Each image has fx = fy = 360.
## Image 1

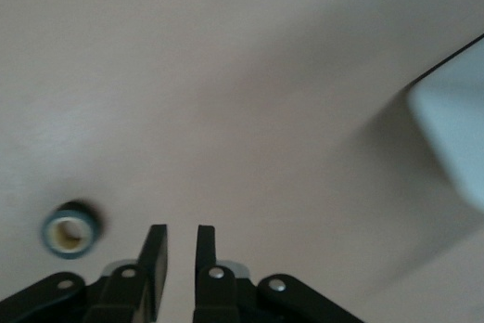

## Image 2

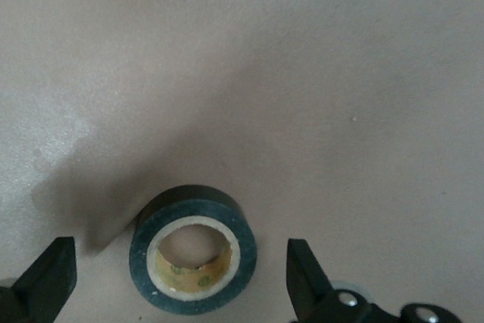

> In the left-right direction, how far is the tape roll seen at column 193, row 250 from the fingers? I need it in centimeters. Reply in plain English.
Seen from the wrist camera, the tape roll seen at column 193, row 250 is offset from the fingertips by 0.5 centimetres right.
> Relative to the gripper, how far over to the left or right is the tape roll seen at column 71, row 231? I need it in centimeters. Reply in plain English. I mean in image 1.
The left/right gap between the gripper fingers and the tape roll seen at column 71, row 231 measures 11.9 centimetres left.
